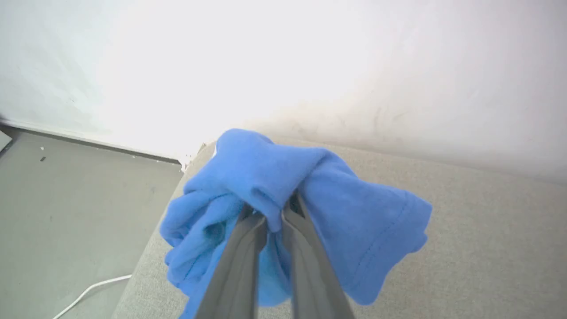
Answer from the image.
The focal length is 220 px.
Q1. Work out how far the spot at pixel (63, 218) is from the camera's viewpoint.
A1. 738 mm

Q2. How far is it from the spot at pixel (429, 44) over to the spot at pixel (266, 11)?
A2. 220 mm

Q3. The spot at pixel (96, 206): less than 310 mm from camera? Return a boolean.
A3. false

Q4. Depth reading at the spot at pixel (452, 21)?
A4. 267 mm

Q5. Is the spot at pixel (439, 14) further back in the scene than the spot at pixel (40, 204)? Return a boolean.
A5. false

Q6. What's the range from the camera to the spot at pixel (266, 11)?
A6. 300 mm

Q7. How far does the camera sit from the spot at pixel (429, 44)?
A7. 280 mm

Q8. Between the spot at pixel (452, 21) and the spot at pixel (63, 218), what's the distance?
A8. 1155 mm

